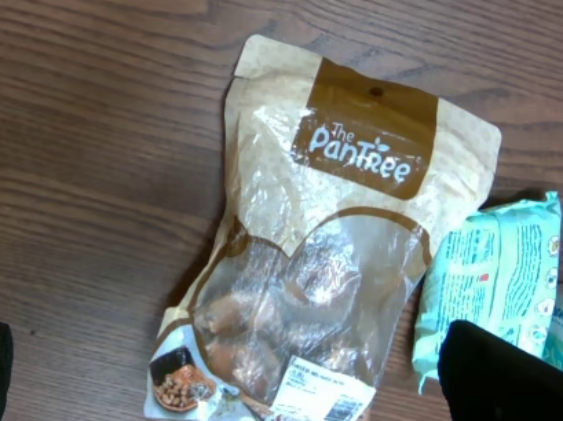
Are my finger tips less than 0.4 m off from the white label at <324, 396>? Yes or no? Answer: yes
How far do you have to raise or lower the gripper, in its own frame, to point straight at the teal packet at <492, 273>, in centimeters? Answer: You'd move 8.6 cm down.
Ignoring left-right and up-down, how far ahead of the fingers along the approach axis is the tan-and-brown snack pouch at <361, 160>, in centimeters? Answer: Around 14.3 cm forward.
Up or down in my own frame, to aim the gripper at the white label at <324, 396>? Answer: Shift down.
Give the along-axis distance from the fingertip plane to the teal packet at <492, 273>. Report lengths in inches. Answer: 5.3 in ahead.
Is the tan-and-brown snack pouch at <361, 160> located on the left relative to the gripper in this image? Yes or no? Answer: no
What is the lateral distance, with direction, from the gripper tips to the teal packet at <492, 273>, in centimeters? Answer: Looks like 15.6 cm right.
